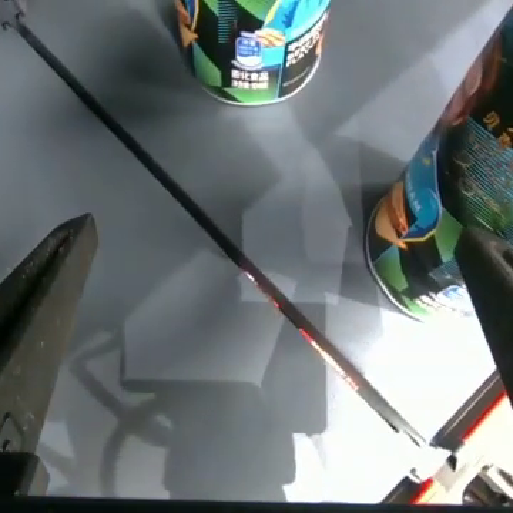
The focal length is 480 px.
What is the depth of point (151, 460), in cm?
18.9
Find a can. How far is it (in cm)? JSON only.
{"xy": [250, 40], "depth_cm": 19.3}
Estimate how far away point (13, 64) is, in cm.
24.7
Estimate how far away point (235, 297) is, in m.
0.208
